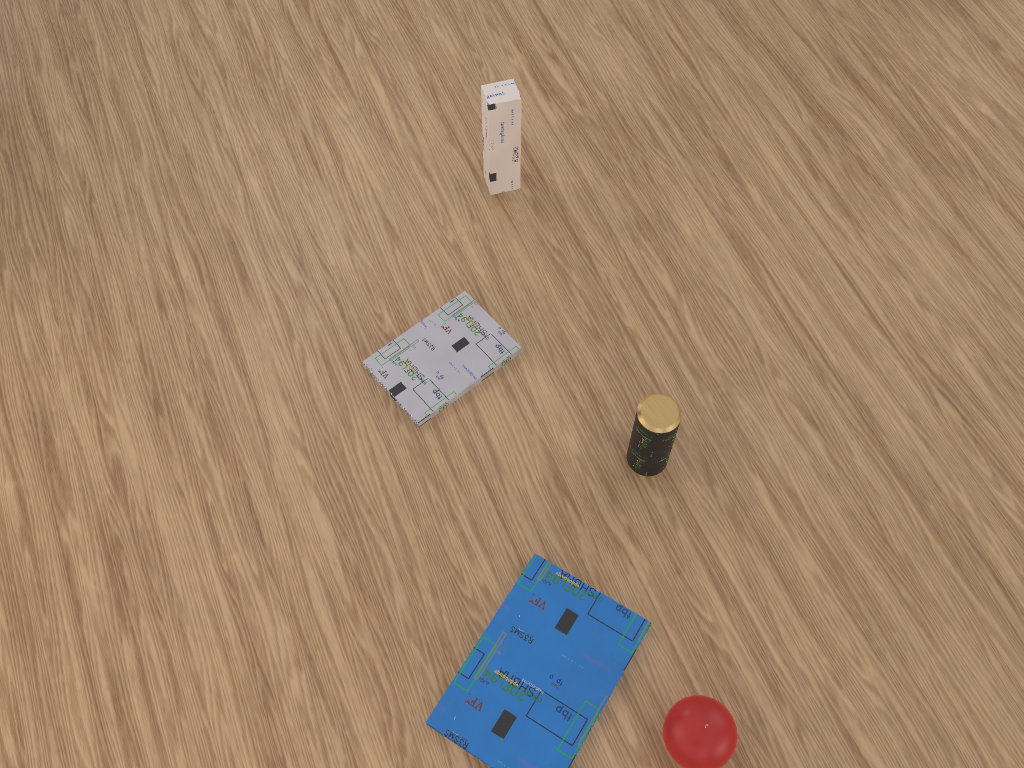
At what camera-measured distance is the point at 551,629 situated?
122.4cm

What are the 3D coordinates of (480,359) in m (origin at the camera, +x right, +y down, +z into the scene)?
(-0.043, -0.033, 1.401)

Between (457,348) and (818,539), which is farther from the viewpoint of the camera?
(457,348)

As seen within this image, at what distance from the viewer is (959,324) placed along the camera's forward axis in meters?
1.445

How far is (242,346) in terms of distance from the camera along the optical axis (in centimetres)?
142.5

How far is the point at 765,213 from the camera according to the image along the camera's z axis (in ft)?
5.049

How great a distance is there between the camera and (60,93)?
1653mm

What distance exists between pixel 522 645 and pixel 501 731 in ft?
0.329

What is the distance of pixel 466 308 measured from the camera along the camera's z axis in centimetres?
144.1

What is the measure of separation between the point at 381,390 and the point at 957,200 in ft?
2.964

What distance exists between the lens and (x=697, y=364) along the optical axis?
1413 mm

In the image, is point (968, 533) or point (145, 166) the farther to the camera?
point (145, 166)

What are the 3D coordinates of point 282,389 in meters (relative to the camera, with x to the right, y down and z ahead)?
(-0.309, 0.007, 1.393)

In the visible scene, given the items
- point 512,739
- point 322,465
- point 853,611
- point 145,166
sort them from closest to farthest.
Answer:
point 512,739
point 853,611
point 322,465
point 145,166

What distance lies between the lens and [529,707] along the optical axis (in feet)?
3.871

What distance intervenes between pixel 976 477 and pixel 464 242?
76.4 centimetres

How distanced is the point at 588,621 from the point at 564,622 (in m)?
0.029
